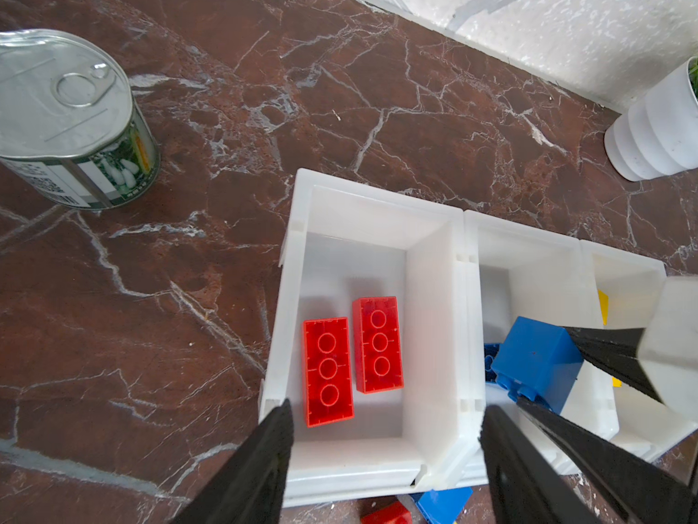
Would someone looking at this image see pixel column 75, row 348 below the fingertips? no
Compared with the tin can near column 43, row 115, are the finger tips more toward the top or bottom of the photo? bottom
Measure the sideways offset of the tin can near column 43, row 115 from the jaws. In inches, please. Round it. 7 in to the left
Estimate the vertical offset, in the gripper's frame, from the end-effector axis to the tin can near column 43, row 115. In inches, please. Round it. 3 in up
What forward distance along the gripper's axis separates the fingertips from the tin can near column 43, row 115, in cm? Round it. 11 cm
